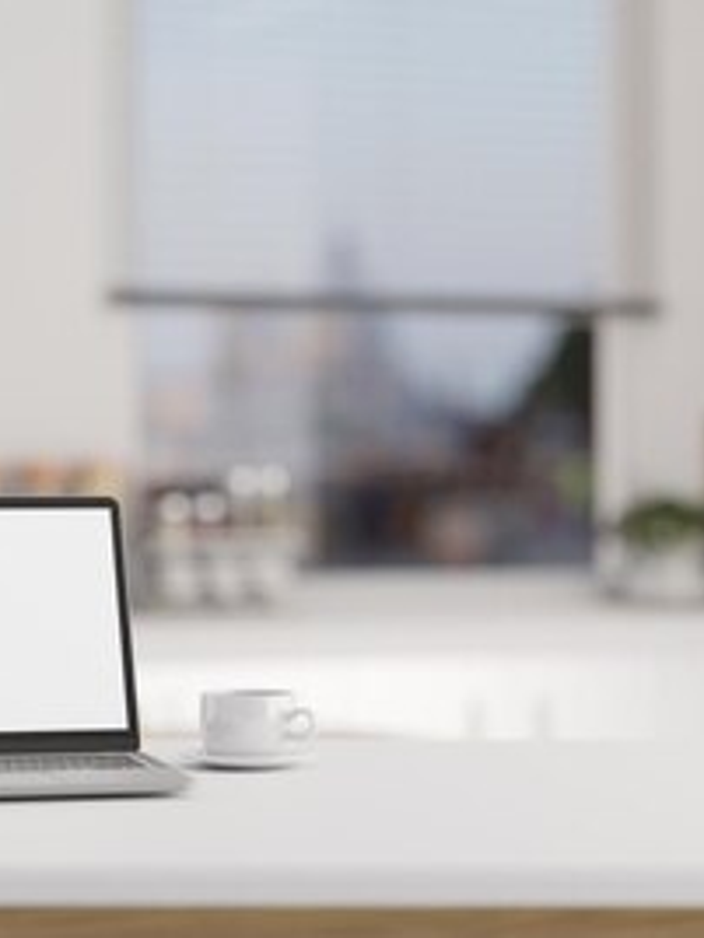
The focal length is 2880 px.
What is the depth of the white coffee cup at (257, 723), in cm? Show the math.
Edges: (200, 728), (316, 728)
Actual span ≈ 10.7 cm
Apparent span = 316 − 200 = 116 px
Depth = focal length × actual span / apparent span = 2880 × 10.7 / 116 = 265.7 cm
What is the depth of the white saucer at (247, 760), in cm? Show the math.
Edges: (191, 759), (302, 762)
Actual span ≈ 10.2 cm
Apparent span = √((302 − 191)² + (762 − 759)²) = 111 px
Depth = focal length × actual span / apparent span = 2880 × 10.2 / 111 = 264.6 cm
